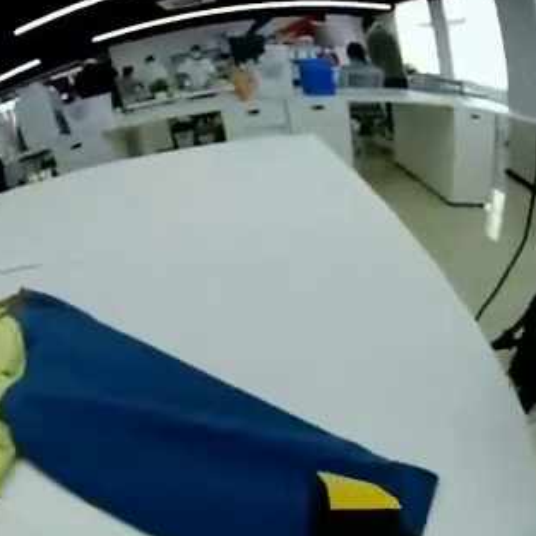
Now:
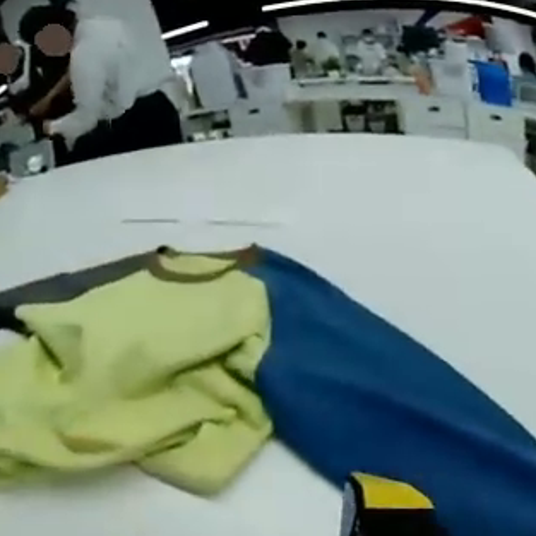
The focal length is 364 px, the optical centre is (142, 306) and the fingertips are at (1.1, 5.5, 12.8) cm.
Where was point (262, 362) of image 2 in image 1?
[6, 395]
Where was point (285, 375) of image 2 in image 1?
[20, 403]
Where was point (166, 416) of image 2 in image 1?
out of view
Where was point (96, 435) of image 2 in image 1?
out of view
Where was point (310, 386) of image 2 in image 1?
[37, 408]
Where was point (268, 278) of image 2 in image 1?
[27, 319]
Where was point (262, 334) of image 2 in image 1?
[12, 370]
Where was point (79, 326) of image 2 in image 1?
out of view
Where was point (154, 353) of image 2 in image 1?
out of view
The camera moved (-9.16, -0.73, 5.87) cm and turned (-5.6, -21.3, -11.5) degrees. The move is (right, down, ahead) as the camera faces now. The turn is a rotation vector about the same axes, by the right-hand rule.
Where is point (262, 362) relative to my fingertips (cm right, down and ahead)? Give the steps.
Same point in image 1: (6, 395)
Lens distortion: too large to triangulate
Depth ≈ 23.4 cm
Right of the camera ≈ 8.1 cm
Down from the camera ≈ 3.7 cm
From the fingertips = (right, down, depth) − fingertips = (8.1, 3.7, 23.4) − (1.1, 5.5, 12.8) = (7.0, -1.8, 10.6) cm
Between the fingers? no
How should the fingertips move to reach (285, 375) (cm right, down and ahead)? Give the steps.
Same point in image 1: (20, 403)
Lens distortion: too large to triangulate
Depth ≈ 22.2 cm
Right of the camera ≈ 9.3 cm
Down from the camera ≈ 4.5 cm
From the fingertips = (right, down, depth) − fingertips = (9.3, 4.5, 22.2) − (1.1, 5.5, 12.8) = (8.2, -1.0, 9.4) cm
Between the fingers? no
